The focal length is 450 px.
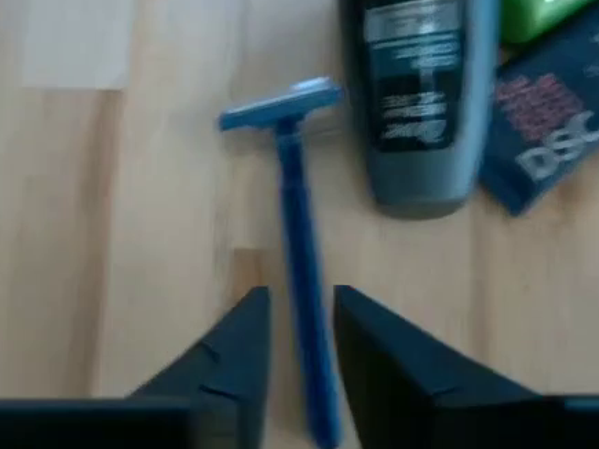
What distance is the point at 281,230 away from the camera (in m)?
0.153

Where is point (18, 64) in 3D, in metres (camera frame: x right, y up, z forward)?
(-0.107, 0.061, 0.160)

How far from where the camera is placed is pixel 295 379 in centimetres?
14.7

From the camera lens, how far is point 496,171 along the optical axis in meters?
0.151

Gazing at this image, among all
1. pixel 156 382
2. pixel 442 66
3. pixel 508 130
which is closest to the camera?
pixel 156 382

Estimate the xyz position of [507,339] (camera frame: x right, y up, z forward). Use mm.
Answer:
(67, -37, 149)

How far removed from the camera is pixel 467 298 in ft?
0.495

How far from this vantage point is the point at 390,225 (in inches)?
6.05

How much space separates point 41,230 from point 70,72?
0.060 meters

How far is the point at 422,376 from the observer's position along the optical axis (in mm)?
64

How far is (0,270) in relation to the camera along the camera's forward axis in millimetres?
150

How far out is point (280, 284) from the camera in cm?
15.1

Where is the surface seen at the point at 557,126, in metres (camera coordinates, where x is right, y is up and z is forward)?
(0.082, 0.031, 0.147)

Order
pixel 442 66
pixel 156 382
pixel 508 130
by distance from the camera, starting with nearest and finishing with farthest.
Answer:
pixel 156 382 < pixel 442 66 < pixel 508 130

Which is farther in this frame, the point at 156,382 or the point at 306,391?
the point at 306,391

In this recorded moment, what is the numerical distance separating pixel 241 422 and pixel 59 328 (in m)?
0.117

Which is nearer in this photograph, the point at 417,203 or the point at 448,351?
the point at 448,351

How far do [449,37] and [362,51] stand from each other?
0.024m

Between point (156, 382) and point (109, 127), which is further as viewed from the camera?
point (109, 127)

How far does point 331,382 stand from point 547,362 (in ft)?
0.229

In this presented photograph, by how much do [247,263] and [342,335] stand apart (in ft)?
0.209

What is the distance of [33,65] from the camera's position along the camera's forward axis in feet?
0.524

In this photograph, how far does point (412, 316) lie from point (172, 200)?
0.297ft
